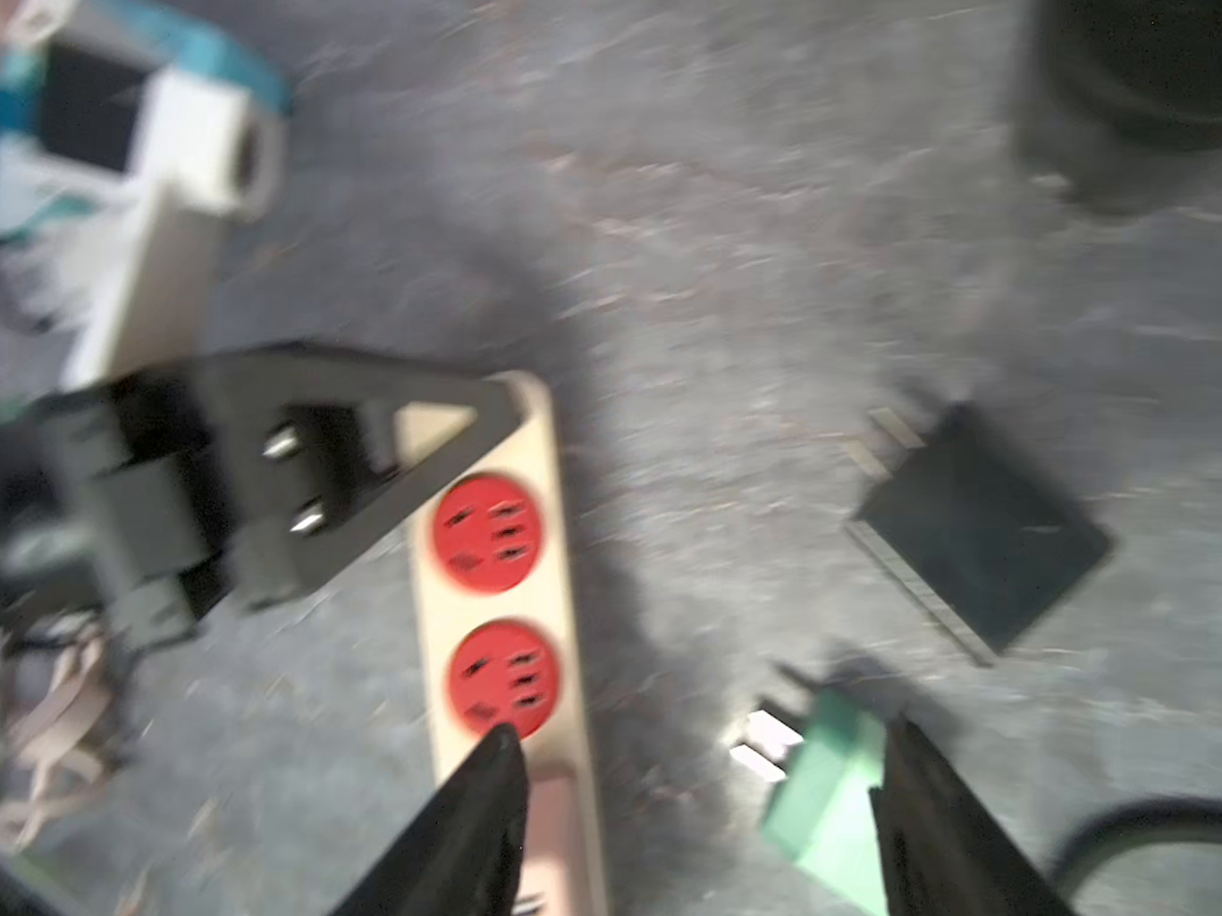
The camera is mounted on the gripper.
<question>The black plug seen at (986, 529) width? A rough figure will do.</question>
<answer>5 centimetres.</answer>
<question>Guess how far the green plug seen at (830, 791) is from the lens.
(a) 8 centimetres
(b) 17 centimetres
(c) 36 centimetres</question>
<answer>b</answer>
